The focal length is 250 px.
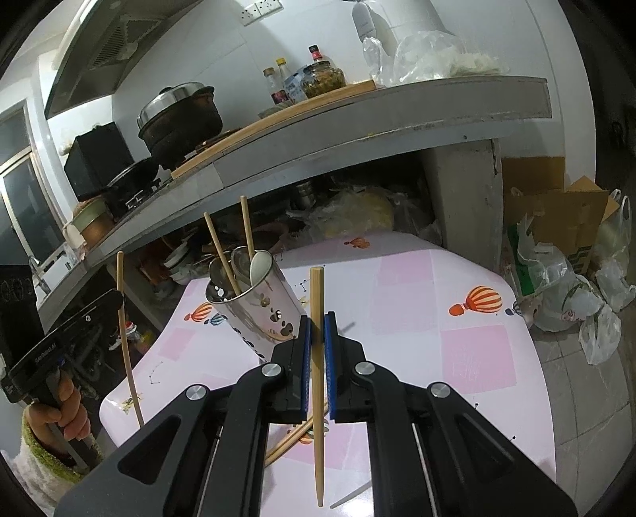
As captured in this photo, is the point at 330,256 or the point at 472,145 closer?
the point at 472,145

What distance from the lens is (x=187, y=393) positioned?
0.06 m

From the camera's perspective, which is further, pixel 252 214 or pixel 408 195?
pixel 252 214

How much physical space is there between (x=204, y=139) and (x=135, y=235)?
0.37 meters

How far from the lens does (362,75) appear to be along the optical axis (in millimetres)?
670

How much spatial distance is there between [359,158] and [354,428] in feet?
1.34

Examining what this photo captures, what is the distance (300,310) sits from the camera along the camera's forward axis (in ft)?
1.08

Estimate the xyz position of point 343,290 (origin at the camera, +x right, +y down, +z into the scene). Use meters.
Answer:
(0.051, 0.051, 0.444)

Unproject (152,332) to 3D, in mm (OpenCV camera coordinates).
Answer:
(-937, 400, 1135)

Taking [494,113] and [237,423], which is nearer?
[237,423]

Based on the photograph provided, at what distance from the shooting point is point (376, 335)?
0.34 meters

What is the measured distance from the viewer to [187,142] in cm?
60.8

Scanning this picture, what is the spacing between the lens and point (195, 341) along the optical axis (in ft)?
1.58

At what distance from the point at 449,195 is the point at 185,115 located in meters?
0.73

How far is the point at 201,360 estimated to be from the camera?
426 mm

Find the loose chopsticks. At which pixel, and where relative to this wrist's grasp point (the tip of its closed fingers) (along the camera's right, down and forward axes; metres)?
(290, 442), offset (-0.032, 0.188, 0.116)

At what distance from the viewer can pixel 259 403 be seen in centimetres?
6.2

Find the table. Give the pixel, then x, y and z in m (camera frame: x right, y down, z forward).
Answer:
(457,358), at (0.182, 0.122, 0.256)

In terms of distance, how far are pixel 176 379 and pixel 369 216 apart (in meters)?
0.56
